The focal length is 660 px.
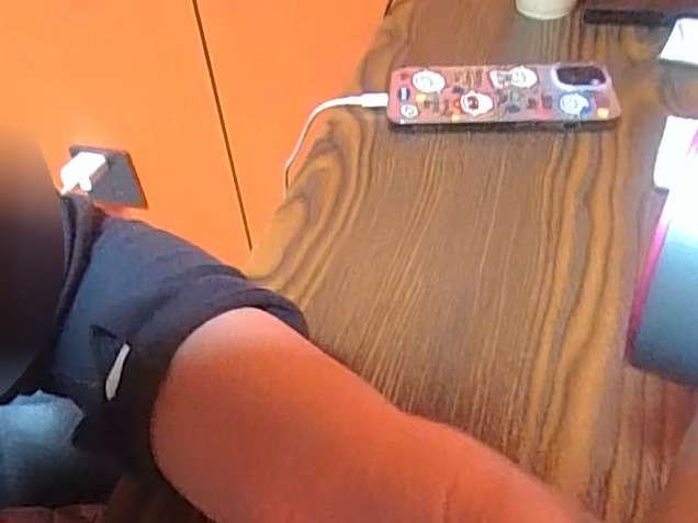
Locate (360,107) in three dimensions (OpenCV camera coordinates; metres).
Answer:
(0.008, -0.104, 0.442)

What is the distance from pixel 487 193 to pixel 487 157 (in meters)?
0.034

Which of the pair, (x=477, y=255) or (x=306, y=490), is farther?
(x=477, y=255)

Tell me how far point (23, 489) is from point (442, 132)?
1.522ft

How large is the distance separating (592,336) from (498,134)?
0.523 ft

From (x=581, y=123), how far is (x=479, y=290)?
0.148 meters

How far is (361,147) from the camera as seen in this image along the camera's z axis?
398 mm

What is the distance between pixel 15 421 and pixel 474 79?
455 mm

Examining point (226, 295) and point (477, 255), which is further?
point (477, 255)

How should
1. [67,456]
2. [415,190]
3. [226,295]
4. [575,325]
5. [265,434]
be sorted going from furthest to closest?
[67,456], [415,190], [575,325], [226,295], [265,434]

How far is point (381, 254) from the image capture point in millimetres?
337

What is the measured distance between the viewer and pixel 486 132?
40.6 centimetres

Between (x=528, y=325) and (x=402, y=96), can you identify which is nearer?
(x=528, y=325)

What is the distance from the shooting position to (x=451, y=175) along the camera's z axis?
0.382 m

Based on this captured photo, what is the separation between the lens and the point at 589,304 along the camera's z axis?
11.92 inches

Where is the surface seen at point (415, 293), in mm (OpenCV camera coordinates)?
(32, 16, 321)

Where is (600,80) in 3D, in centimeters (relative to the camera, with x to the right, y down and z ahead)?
(15.9, -11.4, 41.5)

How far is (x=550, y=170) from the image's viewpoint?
1.232ft

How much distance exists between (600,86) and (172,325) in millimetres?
319

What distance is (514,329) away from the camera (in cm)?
30.1

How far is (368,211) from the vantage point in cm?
36.1

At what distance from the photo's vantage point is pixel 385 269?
33.1 centimetres

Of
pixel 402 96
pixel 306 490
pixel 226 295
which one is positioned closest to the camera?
pixel 306 490
